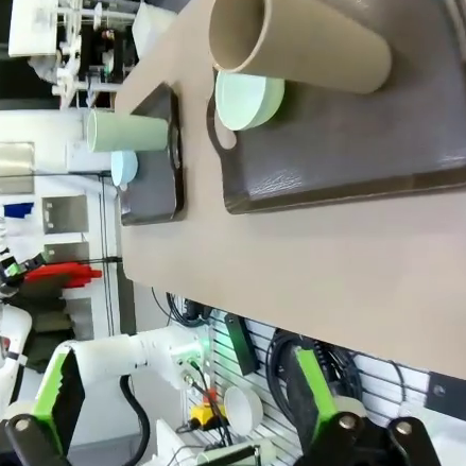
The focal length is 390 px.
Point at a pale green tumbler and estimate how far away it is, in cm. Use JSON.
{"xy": [111, 132], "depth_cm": 71.7}
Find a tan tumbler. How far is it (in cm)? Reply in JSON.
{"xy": [270, 31], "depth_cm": 22.6}
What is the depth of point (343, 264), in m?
0.391
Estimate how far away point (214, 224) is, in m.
0.646
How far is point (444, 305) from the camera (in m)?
0.278
